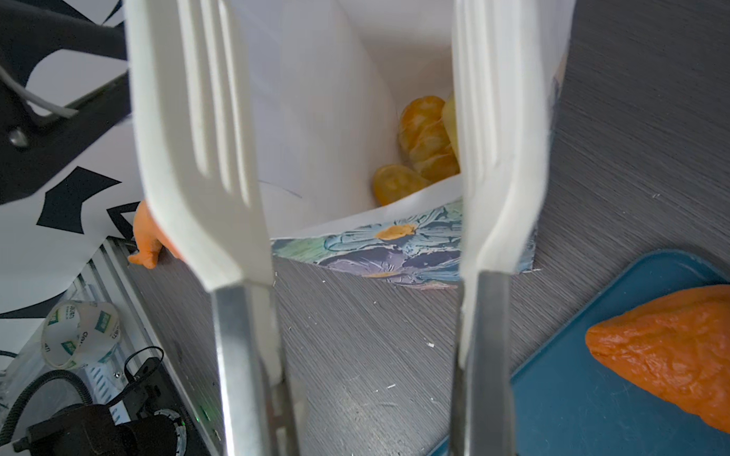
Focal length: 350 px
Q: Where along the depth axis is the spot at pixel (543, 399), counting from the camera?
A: 299 millimeters.
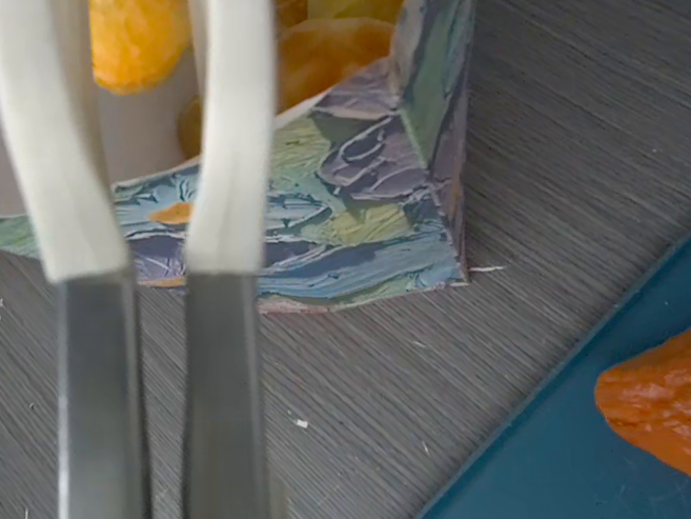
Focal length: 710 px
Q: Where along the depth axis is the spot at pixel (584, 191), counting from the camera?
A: 378 millimeters.
